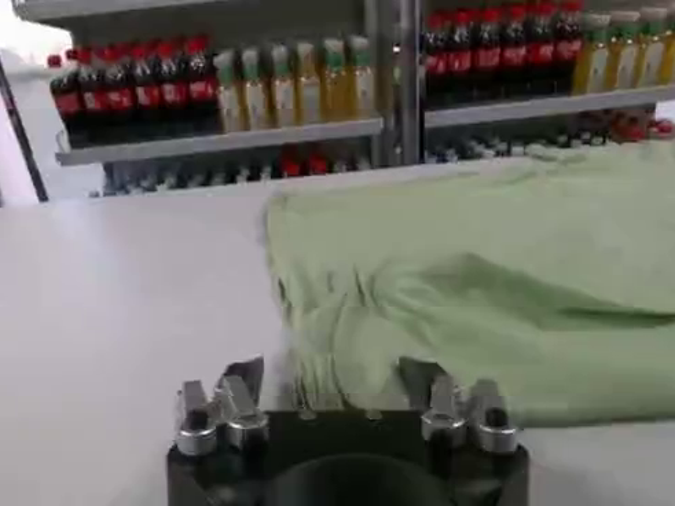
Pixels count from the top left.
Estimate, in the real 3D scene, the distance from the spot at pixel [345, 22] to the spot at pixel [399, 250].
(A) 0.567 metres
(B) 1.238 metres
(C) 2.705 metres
(B) 1.238 metres
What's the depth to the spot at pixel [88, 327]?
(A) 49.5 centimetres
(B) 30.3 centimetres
(B) 30.3 centimetres
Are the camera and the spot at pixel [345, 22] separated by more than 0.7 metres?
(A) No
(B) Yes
(B) Yes
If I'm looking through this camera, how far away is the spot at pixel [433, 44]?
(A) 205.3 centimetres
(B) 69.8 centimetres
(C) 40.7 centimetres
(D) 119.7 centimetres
(D) 119.7 centimetres
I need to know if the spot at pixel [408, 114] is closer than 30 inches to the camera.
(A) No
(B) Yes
(A) No
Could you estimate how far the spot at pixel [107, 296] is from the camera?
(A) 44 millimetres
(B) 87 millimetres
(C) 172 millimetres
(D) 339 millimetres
(D) 339 millimetres
